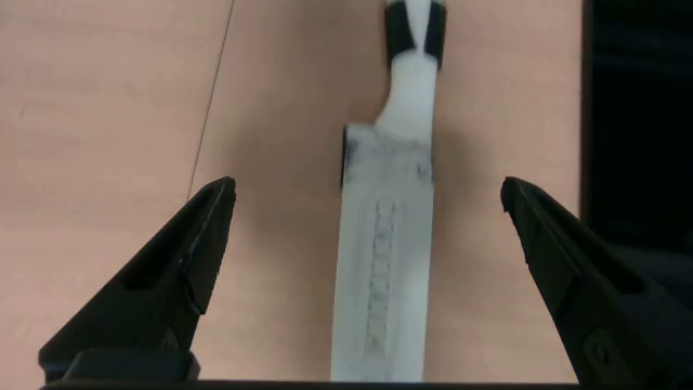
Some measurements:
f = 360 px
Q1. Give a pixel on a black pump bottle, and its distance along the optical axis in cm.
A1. This image doesn't seem to have a black pump bottle in it.

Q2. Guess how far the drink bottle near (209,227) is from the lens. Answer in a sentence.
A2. The camera can't see the drink bottle from here.

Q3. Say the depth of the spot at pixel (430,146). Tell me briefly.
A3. Approximately 19.1 centimetres.

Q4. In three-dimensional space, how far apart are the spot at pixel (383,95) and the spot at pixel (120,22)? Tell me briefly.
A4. ~16.1 centimetres

